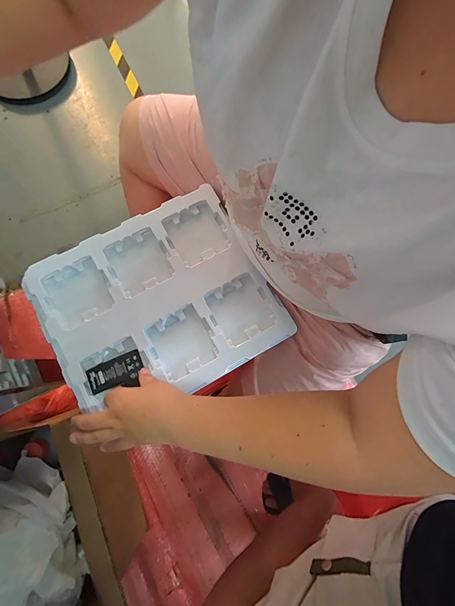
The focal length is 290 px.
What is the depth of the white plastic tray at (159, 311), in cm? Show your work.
Endpoints: (62, 373), (264, 278)
Actual size ≈ 33.9 cm
Size in pixels = √((264 − 62)² + (373 − 278)²) = 223 px
Depth = focal length × actual size ÷ size in pixels = 290 × 33.9 ÷ 223 = 44.1 cm
